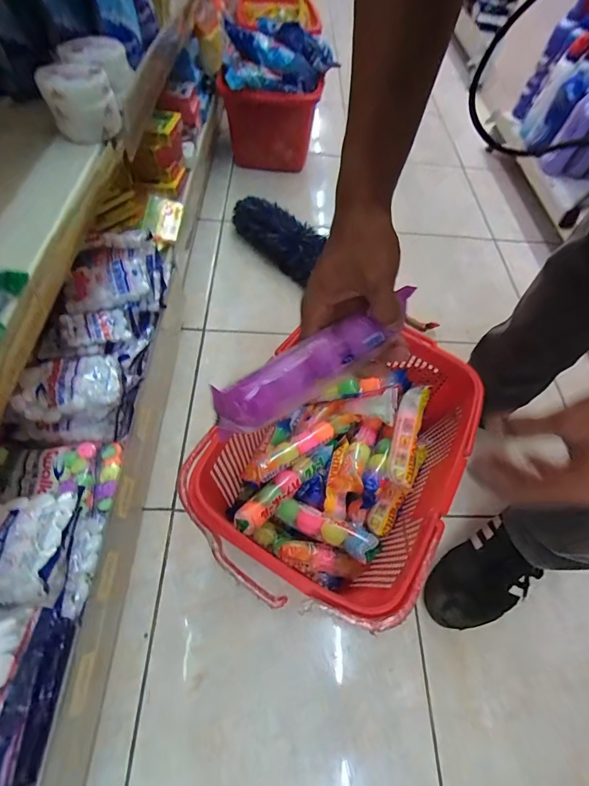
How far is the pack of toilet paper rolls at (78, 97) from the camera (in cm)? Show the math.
Edge pixels: (85, 37), (85, 144)
Actual span ≈ 14.5 cm
Span in the image = 144 - 37 = 107 px
Focal length ≈ 360 px
Distance = focal length · actual span / span in the image = 360 · 14.5 / 107 = 48.8 cm
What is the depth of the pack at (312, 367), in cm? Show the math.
Edge pixels: (216, 424), (392, 332)
Actual span ≈ 16.2 cm
Span in the image = √((392 - 216)² + (424 - 332)²) = 199 px
Distance = focal length · actual span / span in the image = 360 · 16.2 / 199 = 29.3 cm
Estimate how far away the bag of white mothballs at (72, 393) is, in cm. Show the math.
Edge pixels: (9, 401), (123, 384)
Actual span ≈ 15.2 cm
Span in the image = √((123 - 9)² + (401 - 384)²) = 115 px
Distance = focal length · actual span / span in the image = 360 · 15.2 / 115 = 47.6 cm
